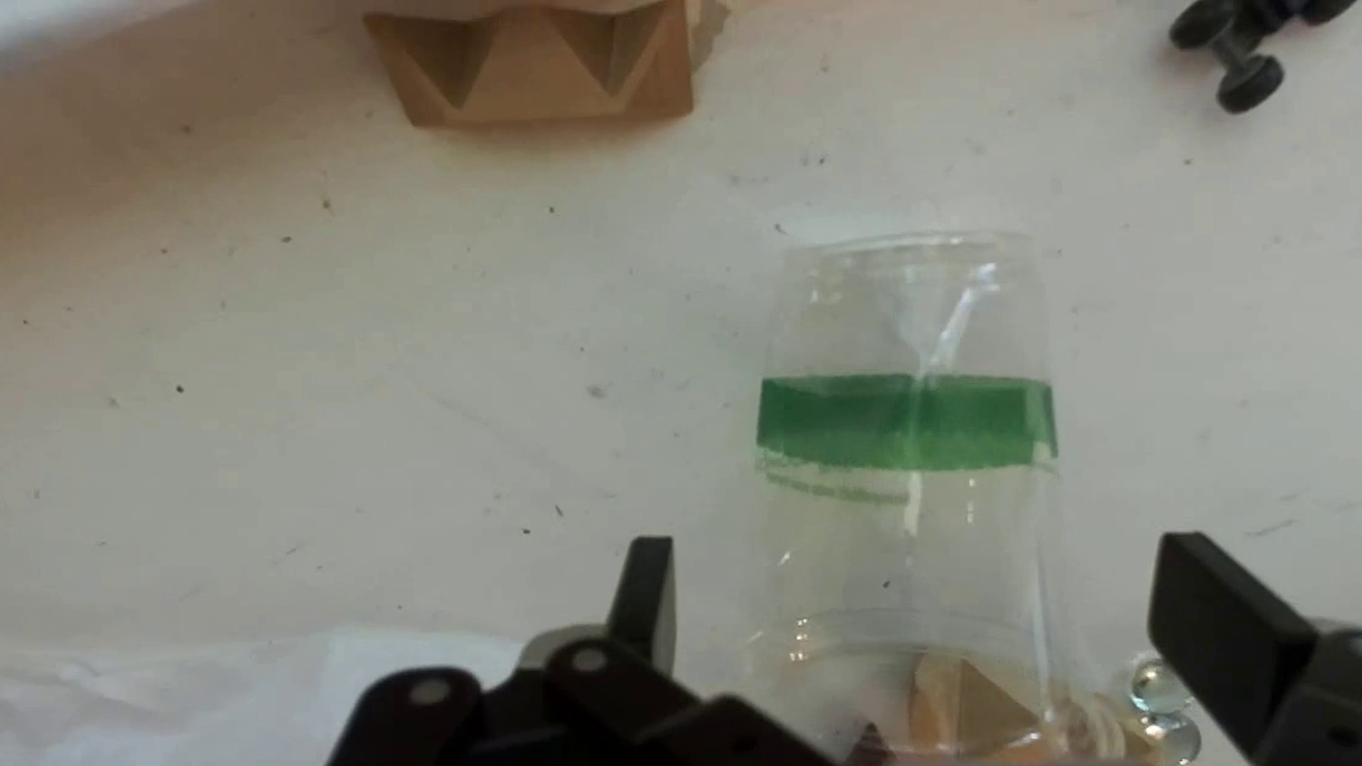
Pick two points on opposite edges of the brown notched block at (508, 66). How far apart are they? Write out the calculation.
Physical size ≈ 6.4 cm
Endpoints: (388, 72), (689, 57)
Size in the image = √((689 − 388)² + (72 − 57)²) = 301 px
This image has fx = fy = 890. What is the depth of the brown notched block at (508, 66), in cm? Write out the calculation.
Depth = focal length × physical size ÷ size in the image = 890 × 6.4 ÷ 301 = 18.9 cm
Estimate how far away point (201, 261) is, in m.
0.216
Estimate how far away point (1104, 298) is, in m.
0.227
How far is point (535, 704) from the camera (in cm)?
11.3
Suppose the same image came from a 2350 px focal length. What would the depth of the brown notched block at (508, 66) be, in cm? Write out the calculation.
Depth = focal length × physical size ÷ size in the image = 2350 × 6.4 ÷ 301 = 50.0 cm
